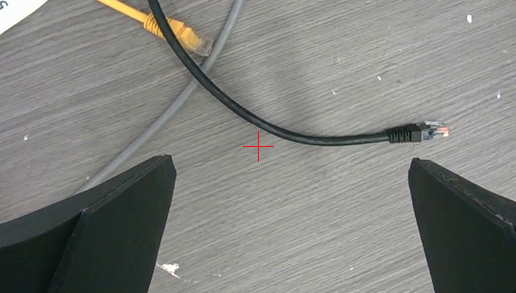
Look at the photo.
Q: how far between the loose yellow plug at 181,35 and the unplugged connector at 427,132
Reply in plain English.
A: My estimate is 17.9 centimeters.
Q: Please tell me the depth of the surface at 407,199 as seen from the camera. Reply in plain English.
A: It's roughly 29.6 centimeters from the lens.
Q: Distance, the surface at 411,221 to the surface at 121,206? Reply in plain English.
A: That's roughly 24.4 centimeters.
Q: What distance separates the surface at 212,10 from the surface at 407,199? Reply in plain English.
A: Around 19.2 centimeters, point to point.
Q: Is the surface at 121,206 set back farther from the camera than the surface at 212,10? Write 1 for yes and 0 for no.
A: 0
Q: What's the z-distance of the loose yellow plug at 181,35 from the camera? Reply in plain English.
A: Depth: 25.9 centimeters.
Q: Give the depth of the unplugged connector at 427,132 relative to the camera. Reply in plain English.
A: The unplugged connector at 427,132 sits about 27.6 centimeters away.
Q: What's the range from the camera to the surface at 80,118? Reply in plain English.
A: Depth: 27.6 centimeters.
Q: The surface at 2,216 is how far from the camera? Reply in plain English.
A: It's about 28.3 centimeters away.
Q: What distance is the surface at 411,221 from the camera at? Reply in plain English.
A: I'd estimate 29.9 centimeters.
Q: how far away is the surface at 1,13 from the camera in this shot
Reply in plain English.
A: Around 26.1 centimeters.
